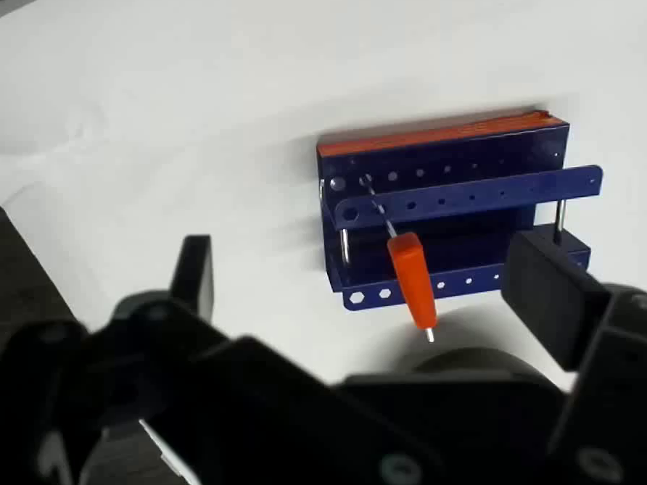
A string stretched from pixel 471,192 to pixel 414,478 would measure 36.4 centimetres.
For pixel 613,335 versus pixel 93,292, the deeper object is pixel 93,292.
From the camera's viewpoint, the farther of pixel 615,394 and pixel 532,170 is pixel 532,170.
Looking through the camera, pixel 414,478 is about 7.0 centimetres away.
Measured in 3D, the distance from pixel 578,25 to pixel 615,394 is 43.0 centimetres.
